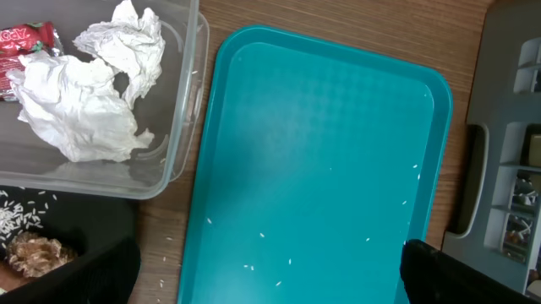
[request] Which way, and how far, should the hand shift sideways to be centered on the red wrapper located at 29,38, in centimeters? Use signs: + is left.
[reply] 21.7
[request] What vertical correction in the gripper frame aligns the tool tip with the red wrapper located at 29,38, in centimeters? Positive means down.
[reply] -5.7
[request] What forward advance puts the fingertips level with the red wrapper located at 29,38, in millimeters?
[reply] 194
